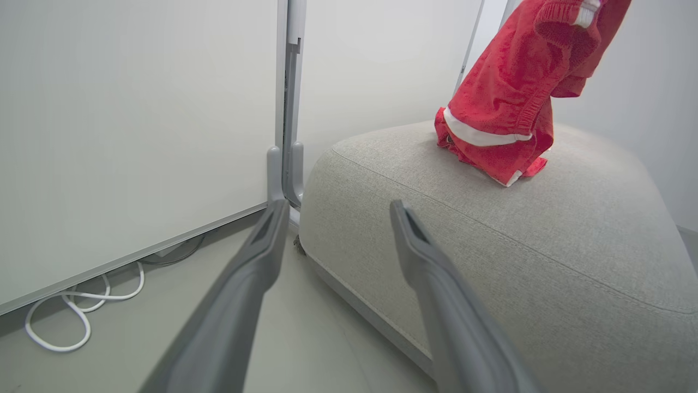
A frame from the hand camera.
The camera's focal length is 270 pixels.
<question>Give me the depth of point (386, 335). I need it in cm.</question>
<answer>45.6 centimetres</answer>
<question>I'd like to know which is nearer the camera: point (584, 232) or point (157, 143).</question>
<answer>point (584, 232)</answer>
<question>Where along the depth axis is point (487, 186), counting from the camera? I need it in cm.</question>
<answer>34.7 centimetres</answer>
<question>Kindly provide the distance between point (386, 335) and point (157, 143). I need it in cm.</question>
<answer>53.6 centimetres</answer>
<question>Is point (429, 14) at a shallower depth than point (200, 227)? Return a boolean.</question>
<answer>false</answer>
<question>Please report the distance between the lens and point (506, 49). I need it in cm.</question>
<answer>30.6 centimetres</answer>
